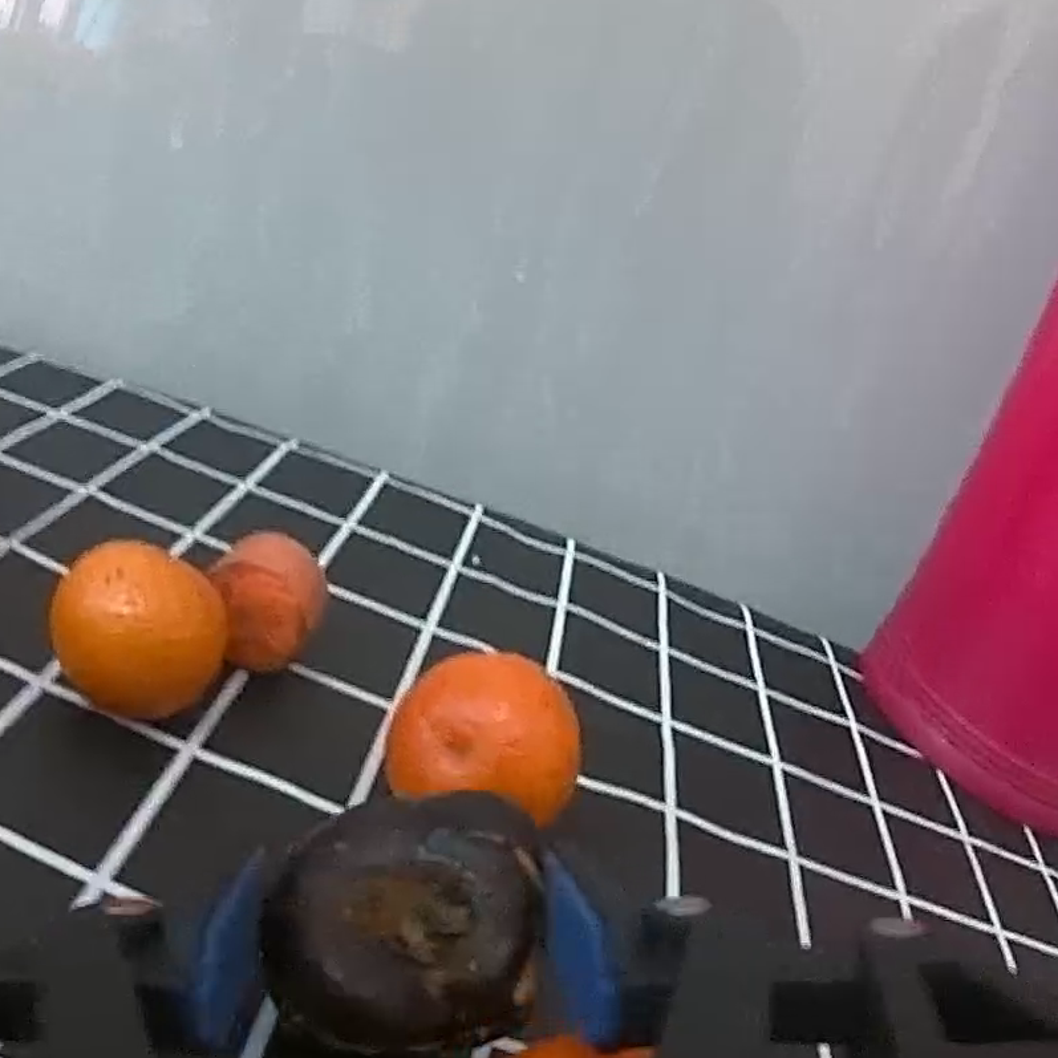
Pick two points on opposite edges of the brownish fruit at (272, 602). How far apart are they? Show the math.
Physical span ≈ 3.5 cm
Edges: (257, 532), (287, 667)
Apparent span = sqrt((287 - 257)^2 + (667 - 532)^2) = 138 px
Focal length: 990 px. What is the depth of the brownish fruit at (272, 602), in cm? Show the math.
Depth = focal length * physical span / apparent span = 990 * 3.5 / 138 = 25.1 cm
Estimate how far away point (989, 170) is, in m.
0.325
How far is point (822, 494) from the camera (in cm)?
39.9
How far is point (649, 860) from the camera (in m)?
0.235
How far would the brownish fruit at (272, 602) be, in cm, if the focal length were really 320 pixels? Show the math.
Depth = focal length * physical span / apparent span = 320 * 3.5 / 138 = 8.1 cm
